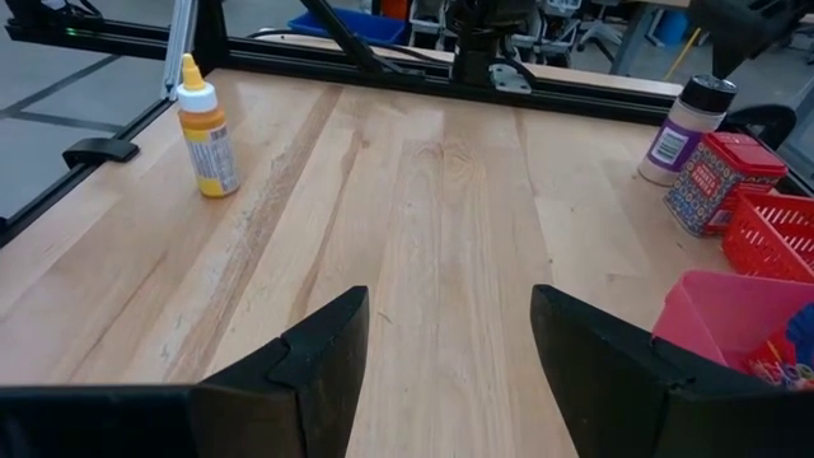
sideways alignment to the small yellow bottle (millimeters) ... left 173
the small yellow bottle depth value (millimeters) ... 318
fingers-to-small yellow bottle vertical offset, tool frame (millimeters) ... up 29
